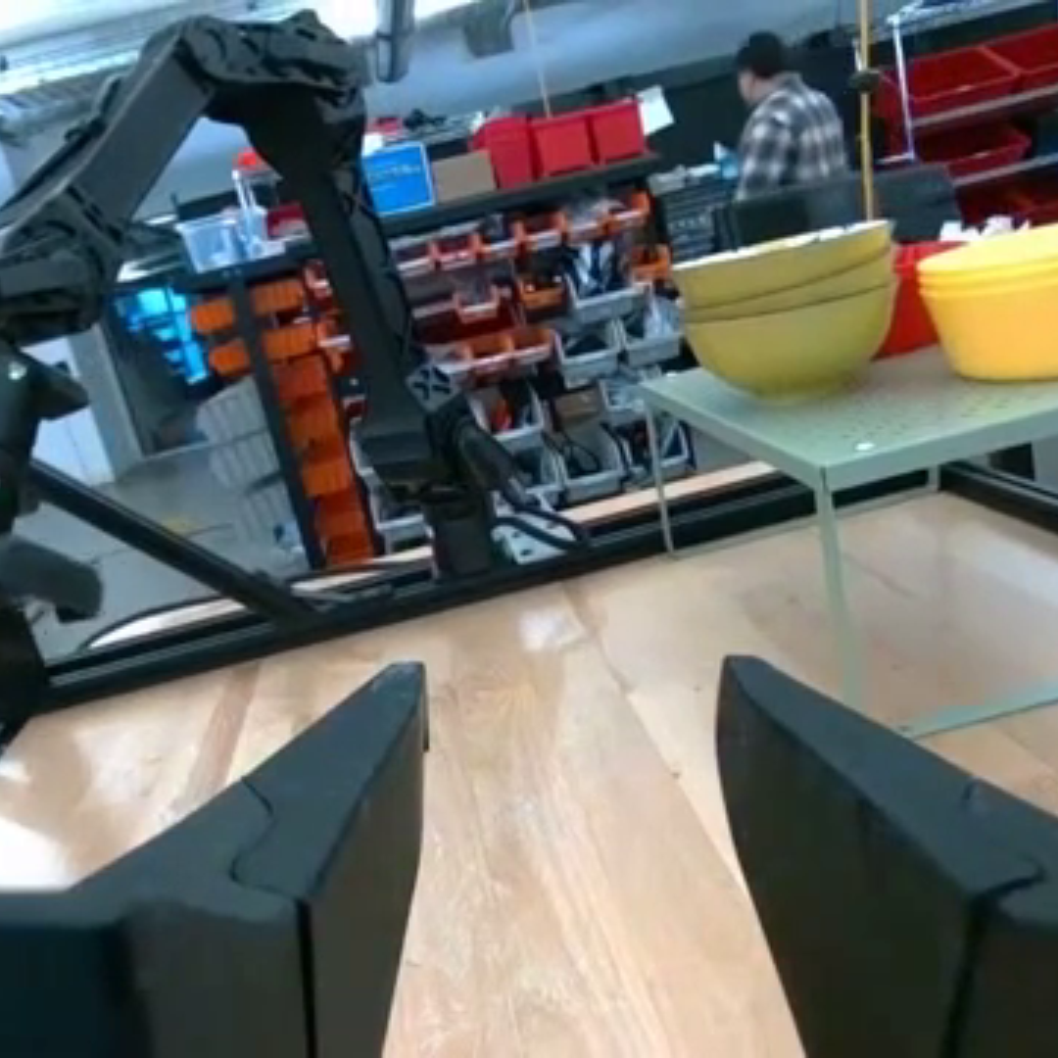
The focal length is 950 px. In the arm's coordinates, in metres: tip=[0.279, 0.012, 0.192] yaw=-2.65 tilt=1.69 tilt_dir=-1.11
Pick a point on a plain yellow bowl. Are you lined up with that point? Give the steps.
Plain yellow bowl: pixel (783, 354)
Spot straight below the gripper: below the picture
Offset right in the picture ≈ 0.149 m
Offset up in the picture ≈ 0.393 m
Picture right, in the arm's axes = (cos(yaw), sin(yaw)) = (cos(-2.65), sin(-2.65)) = (-0.882, -0.472)
Picture up, in the arm's axes = (-sin(yaw), cos(yaw)) = (0.472, -0.882)
Move = offset right · picture right + offset up · picture up = 0.149 · (-0.882, -0.472) + 0.393 · (0.472, -0.882) = (0.054, -0.417) m
New position = tip + move = (0.279, 0.012) + (0.054, -0.417) = (0.333, -0.405) m
Length of the move = √(0.054² + (-0.417)²) = 0.420 m
Lined up (within 0.02 m)? 0.420 ≥ 0.02, so no
